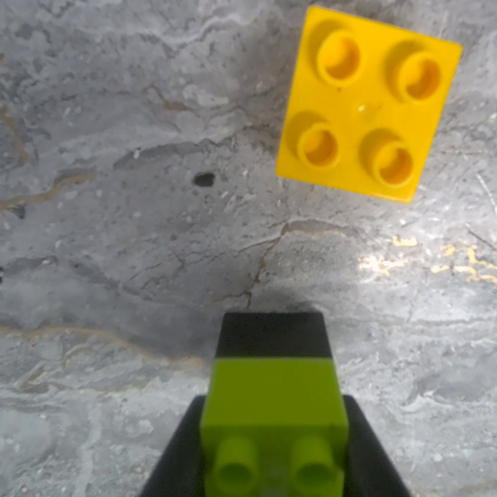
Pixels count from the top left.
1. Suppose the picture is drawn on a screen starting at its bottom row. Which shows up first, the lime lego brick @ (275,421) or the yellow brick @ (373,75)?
the lime lego brick
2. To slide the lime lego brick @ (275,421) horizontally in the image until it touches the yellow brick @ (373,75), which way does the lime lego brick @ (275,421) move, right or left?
right
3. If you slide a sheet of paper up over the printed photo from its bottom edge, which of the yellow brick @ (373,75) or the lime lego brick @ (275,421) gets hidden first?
the lime lego brick
